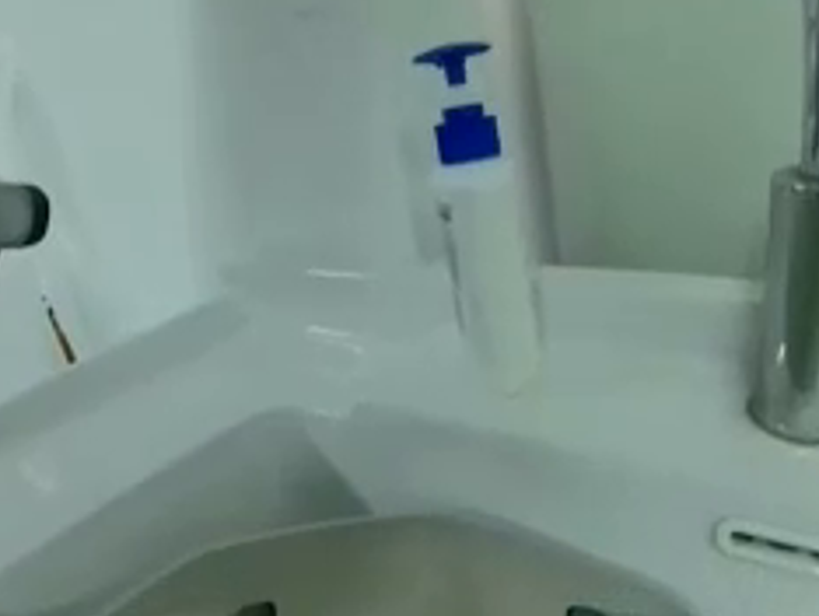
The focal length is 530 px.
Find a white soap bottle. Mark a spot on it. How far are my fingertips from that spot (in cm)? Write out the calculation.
Where the fingertips would meet: at (392, 610), depth ≈ 10.7 cm
White soap bottle: at (474, 187), depth ≈ 22.4 cm
Forward = object depth - fingertip depth = 22.4 - 10.7 = 11.7 cm
Right of the fingertips ≈ 2.8 cm
Down from the fingertips ≈ -12.9 cm
Distance = √(forward² + right² + down²) = √(11.7² + 2.8² + (-12.9)²) = 17.6 cm
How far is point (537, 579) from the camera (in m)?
0.24
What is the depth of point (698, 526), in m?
0.20
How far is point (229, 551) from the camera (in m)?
0.25
